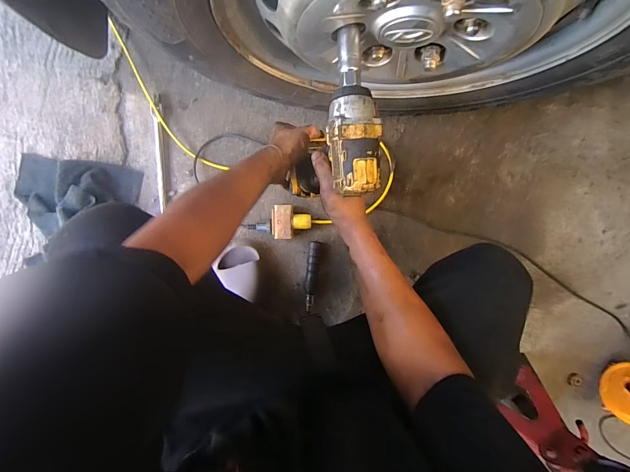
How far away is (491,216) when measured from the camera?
799mm

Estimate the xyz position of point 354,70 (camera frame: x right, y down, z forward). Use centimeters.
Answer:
(4.7, -19.6, 38.8)

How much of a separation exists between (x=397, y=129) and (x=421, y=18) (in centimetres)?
42.1

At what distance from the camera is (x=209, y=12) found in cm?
34.8

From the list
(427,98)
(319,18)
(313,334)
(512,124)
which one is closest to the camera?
(319,18)

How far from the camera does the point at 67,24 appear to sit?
42.8 centimetres

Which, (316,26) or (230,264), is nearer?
(316,26)

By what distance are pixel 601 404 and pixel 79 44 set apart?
1347 millimetres

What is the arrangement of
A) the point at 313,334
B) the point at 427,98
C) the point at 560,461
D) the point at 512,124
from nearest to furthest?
the point at 313,334 → the point at 427,98 → the point at 560,461 → the point at 512,124

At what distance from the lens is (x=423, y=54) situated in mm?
432

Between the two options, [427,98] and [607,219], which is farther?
[607,219]

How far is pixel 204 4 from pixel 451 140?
62.6 cm

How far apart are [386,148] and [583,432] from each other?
2.478 ft

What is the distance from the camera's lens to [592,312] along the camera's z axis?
33.61 inches

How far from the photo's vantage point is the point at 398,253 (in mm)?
787

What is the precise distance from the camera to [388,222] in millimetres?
779

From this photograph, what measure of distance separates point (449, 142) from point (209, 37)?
23.26 inches

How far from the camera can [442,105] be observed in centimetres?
59.6

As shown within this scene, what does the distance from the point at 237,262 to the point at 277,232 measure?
4.38 inches

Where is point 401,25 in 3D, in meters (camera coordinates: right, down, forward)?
(0.095, -0.234, 0.363)

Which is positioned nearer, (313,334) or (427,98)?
(313,334)

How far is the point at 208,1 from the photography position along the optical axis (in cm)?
33.1

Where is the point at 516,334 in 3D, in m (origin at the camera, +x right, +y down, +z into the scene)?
(0.280, 0.137, 0.456)
